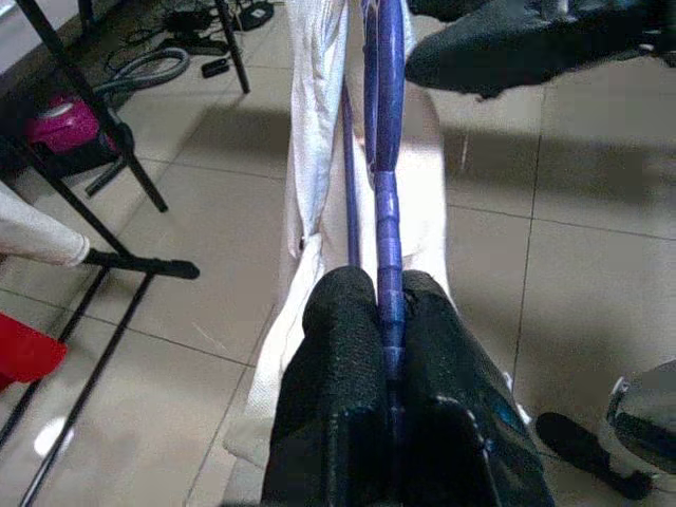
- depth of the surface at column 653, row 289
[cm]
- It's 91.8 cm away.
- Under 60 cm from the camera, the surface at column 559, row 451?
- nope
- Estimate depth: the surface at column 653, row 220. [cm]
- I'd say 100.4 cm.
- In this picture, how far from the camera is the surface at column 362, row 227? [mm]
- Depth: 144 mm.
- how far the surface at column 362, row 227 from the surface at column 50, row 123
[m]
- Just about 1.347 m.
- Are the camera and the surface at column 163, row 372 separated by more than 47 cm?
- yep
